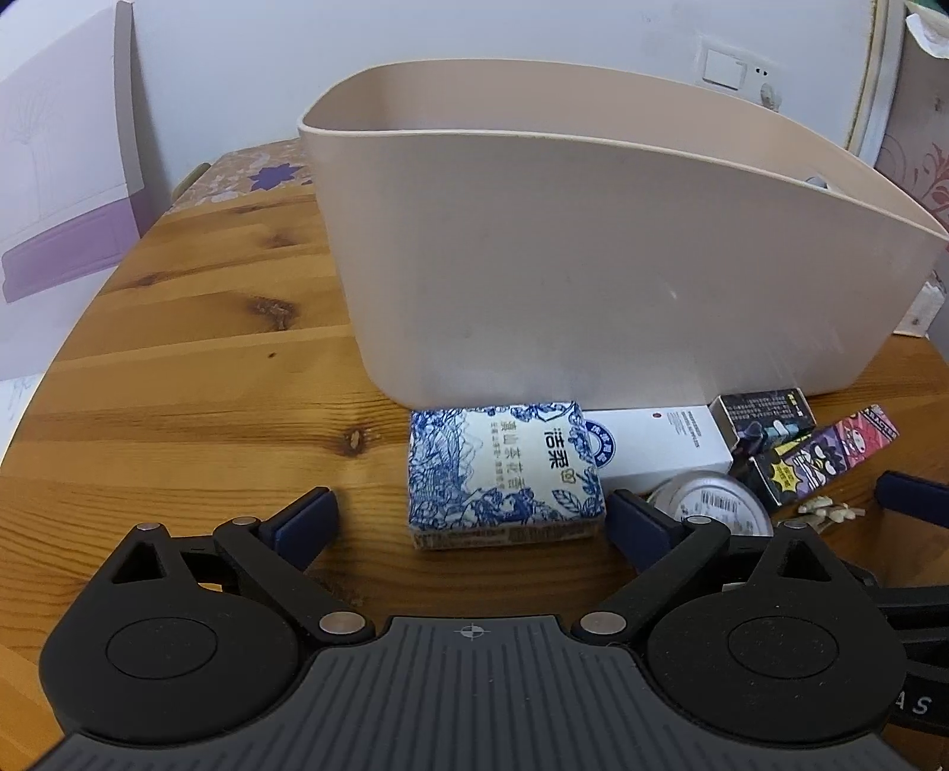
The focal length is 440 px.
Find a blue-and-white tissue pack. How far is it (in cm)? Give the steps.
Location: (503, 474)
Edge pixels: (408, 481), (598, 470)
Apparent size = √((598 - 408)² + (481 - 470)²) = 190 px
Actual size ≈ 6.3 cm
Distance = focal length · actual size / apparent size = 440 · 6.3 / 190 = 14.6 cm
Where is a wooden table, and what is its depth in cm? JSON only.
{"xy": [195, 356], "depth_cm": 21.1}
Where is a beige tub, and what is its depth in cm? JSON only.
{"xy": [594, 261], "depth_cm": 11.3}
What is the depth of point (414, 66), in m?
0.217
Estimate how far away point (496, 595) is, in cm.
13.6
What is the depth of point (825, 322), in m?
0.134
